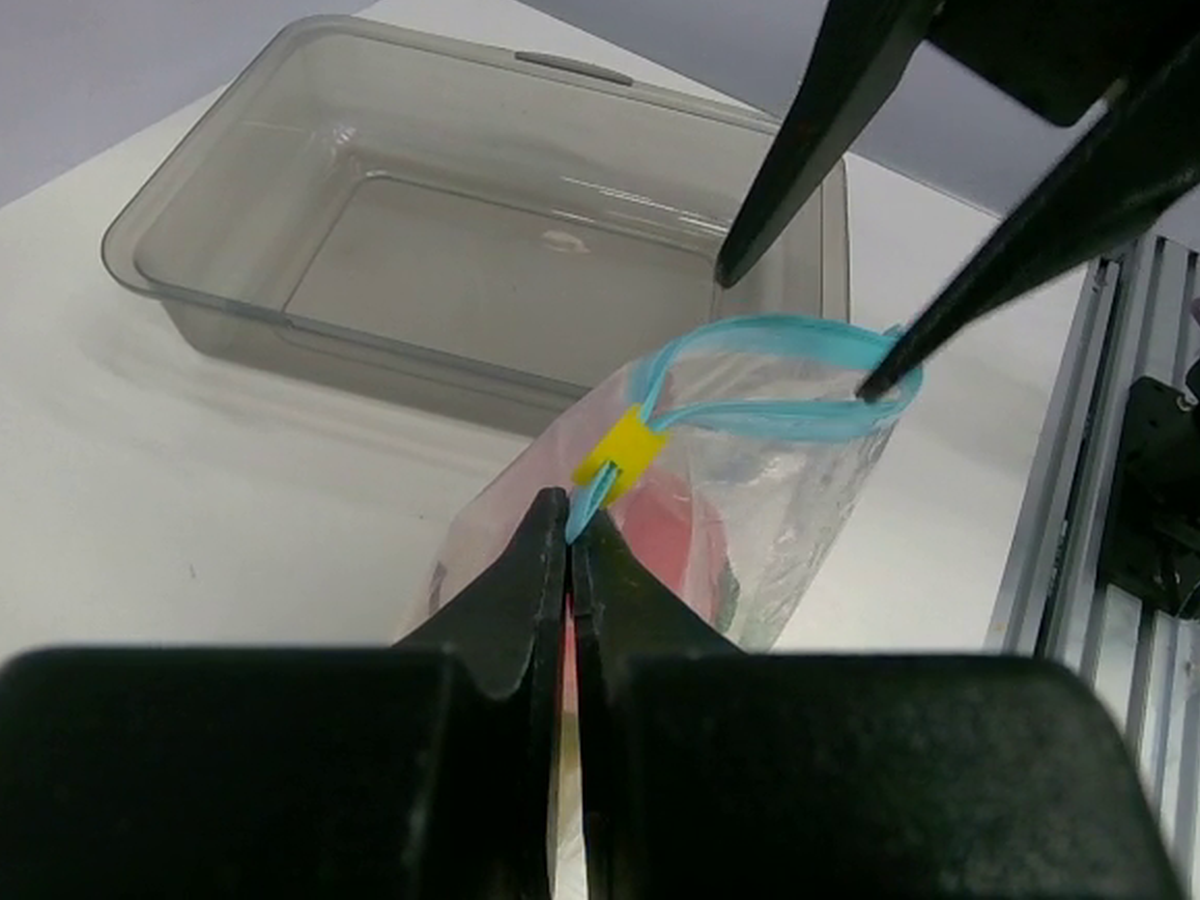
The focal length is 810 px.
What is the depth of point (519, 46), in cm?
78.0
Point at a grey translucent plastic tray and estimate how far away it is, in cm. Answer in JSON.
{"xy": [423, 220], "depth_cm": 61.1}
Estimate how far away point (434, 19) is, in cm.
78.8
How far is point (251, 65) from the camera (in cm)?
54.8
